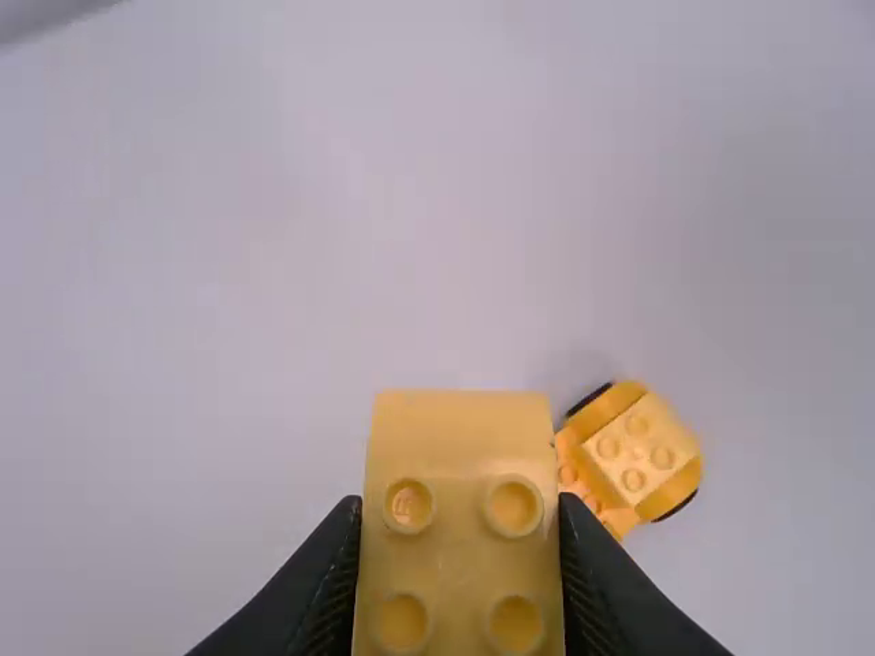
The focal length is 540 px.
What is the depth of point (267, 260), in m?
0.286
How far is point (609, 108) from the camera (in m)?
0.328
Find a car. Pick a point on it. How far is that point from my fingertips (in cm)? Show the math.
Where the fingertips would meet: pixel (451, 526), depth ≈ 9.5 cm
Car: pixel (637, 451), depth ≈ 21.9 cm
Ahead = object depth − fingertip depth = 21.9 − 9.5 = 12.4 cm
Right of the fingertips ≈ 7.7 cm
Down from the fingertips ≈ 1.4 cm
Total distance = √(ahead² + right² + down²) = √(12.4² + 7.7² + 1.4²) = 14.7 cm
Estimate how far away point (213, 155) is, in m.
0.308
